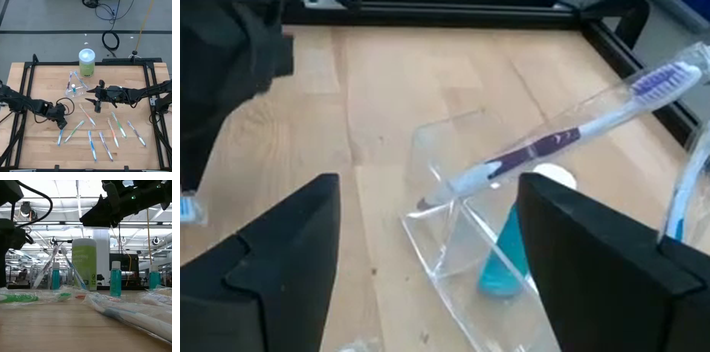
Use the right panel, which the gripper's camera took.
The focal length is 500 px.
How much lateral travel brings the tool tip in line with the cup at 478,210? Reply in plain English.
About 5.9 centimeters right, I think.
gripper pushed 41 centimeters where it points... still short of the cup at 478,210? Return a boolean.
False
